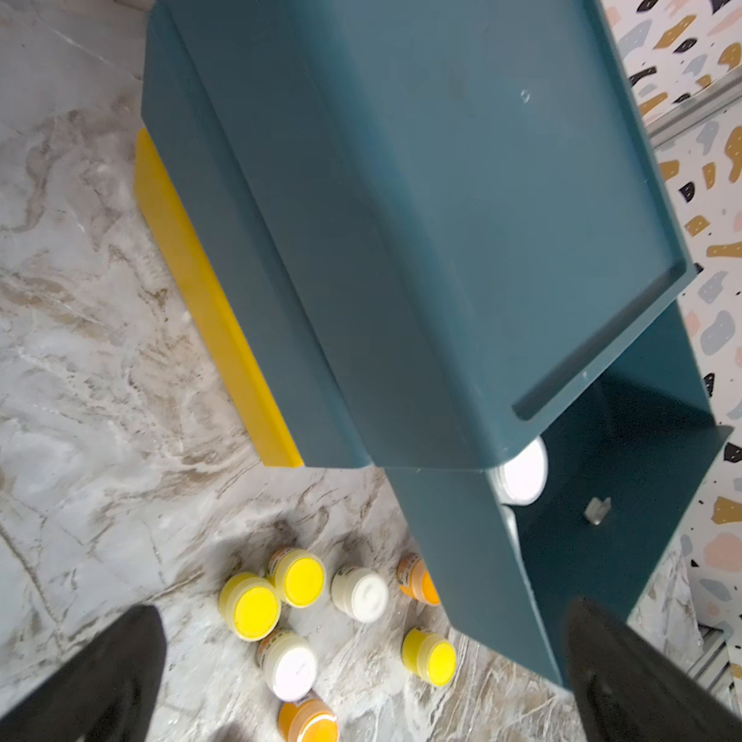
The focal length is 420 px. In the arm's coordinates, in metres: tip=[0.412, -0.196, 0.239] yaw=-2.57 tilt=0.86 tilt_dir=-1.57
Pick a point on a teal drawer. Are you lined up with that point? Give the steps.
Teal drawer: pixel (612, 514)
Where the gripper would land if it went straight down: (188, 534)
Offset right in the picture ≈ 0.167 m
Offset up in the picture ≈ 0.015 m
Picture right, in the arm's axes = (cos(yaw), sin(yaw)) = (cos(-2.57), sin(-2.57)) = (-0.841, -0.541)
Picture up, in the arm's axes = (-sin(yaw), cos(yaw)) = (0.541, -0.841)
Move = offset right × picture right + offset up × picture up = 0.167 × (-0.841, -0.541) + 0.015 × (0.541, -0.841) = (-0.132, -0.103) m
Goal = tip + move = (0.412, -0.196) + (-0.132, -0.103) = (0.280, -0.299) m
Length of the move = √((-0.132)² + (-0.103)²) = 0.167 m
Lined up (within 0.02 m)? 0.167 ≥ 0.02, so no
